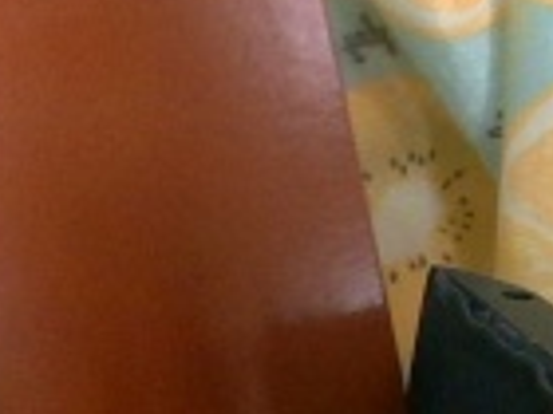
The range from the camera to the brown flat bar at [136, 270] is 3in.
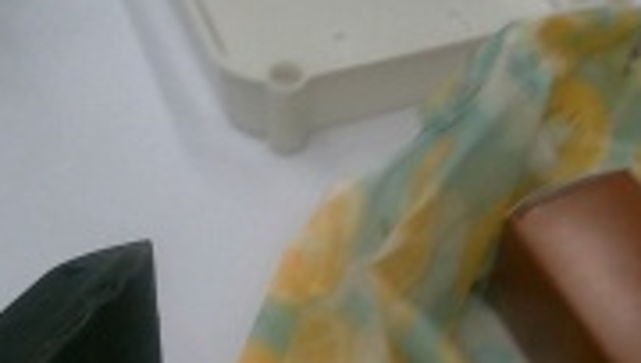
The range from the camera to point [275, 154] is 13in.
